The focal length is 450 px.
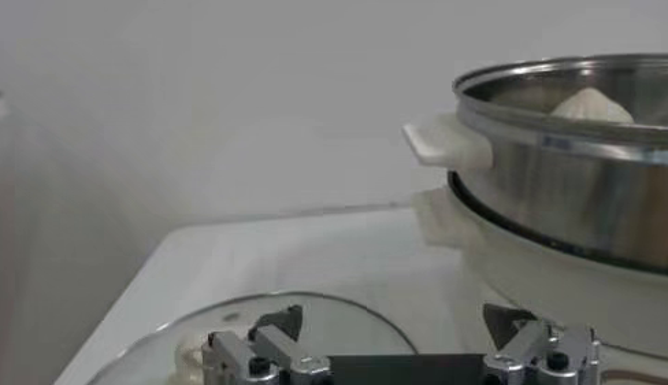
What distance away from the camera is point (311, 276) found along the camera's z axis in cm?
51.4

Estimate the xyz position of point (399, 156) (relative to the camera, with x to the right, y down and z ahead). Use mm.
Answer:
(95, -51, 648)

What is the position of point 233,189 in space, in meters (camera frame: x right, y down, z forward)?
(-0.146, -0.003, 0.673)

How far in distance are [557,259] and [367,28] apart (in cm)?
43.3

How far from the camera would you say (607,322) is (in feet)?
0.776

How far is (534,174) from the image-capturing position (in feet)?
0.785

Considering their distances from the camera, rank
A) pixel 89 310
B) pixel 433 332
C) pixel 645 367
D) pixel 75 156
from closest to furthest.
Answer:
pixel 645 367
pixel 433 332
pixel 75 156
pixel 89 310

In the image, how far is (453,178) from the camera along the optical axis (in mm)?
335

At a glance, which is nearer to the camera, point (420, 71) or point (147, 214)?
point (420, 71)

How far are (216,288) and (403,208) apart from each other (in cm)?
28.8

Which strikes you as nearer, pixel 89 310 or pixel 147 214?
pixel 147 214

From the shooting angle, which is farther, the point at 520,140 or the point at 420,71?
the point at 420,71

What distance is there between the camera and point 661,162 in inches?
7.48

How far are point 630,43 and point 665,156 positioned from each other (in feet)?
1.641

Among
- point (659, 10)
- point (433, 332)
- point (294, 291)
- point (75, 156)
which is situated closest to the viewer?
point (433, 332)

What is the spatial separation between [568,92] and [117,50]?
0.542 metres

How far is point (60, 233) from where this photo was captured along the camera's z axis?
27.66 inches

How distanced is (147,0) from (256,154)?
0.755 ft

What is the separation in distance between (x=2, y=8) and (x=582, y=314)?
71.0cm

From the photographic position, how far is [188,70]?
611 millimetres

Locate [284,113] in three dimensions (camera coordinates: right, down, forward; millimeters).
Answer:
(-67, -108, 629)

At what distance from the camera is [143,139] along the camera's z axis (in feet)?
2.124

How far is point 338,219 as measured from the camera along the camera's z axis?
0.650m
